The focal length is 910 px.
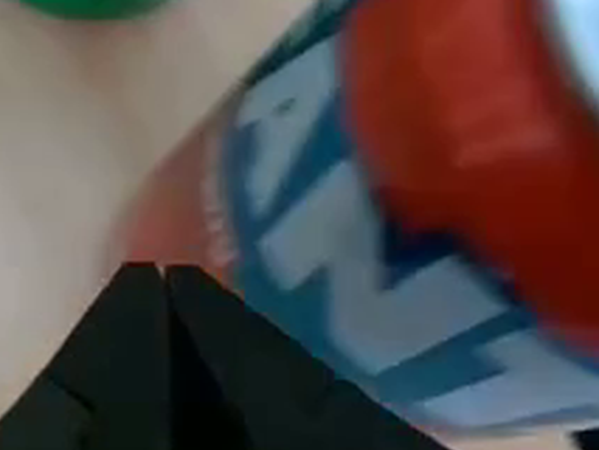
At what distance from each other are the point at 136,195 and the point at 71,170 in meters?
0.014

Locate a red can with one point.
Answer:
(248, 246)

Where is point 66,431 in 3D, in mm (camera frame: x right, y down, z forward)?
(-17, 15, 65)

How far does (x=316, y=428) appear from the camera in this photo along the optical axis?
7.0 centimetres

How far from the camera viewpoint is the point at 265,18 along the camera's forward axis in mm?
213

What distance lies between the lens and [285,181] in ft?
0.397

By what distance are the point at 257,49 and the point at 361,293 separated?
104 millimetres

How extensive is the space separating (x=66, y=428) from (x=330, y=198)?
56mm

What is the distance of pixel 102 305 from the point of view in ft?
0.298

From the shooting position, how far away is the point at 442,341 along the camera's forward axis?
0.114 metres

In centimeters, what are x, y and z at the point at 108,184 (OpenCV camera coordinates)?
(-3.9, -0.8, 18.2)

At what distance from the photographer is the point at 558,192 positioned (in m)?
0.094

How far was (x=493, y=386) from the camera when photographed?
11.7 centimetres

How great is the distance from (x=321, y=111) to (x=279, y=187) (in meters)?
0.014

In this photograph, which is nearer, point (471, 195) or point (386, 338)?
point (471, 195)

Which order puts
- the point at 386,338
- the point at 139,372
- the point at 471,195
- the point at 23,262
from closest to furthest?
the point at 139,372
the point at 471,195
the point at 386,338
the point at 23,262

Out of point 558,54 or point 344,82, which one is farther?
point 344,82

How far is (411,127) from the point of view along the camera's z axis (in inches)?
3.96
